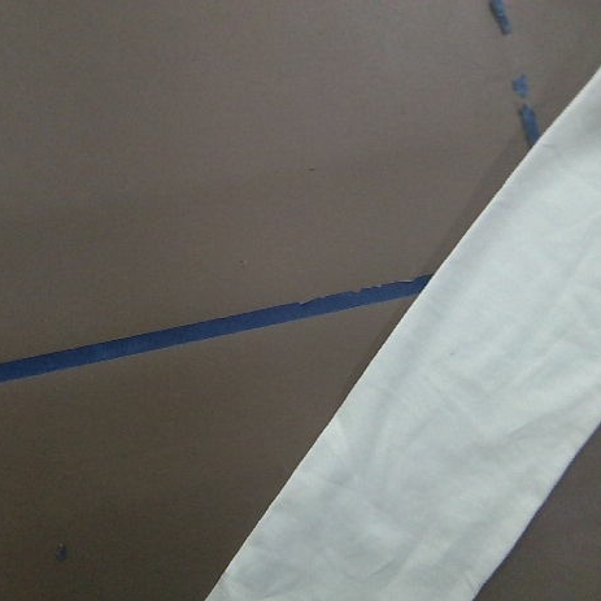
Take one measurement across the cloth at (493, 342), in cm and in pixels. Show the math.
Actual size ≈ 13.1 cm
Edge pixels: (423, 292), (600, 420)
Size in the image = √((600 − 423)² + (420 − 292)²) = 218 px
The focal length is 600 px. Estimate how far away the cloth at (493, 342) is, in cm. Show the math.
Distance from the camera = focal length × actual size / size in the image = 600 × 13.1 / 218 = 36.1 cm
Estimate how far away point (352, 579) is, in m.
0.327
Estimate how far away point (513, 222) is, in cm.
36.1
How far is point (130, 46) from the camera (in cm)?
34.5
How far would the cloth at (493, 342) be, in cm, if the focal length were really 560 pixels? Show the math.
Distance from the camera = focal length × actual size / size in the image = 560 × 13.1 / 218 = 33.7 cm
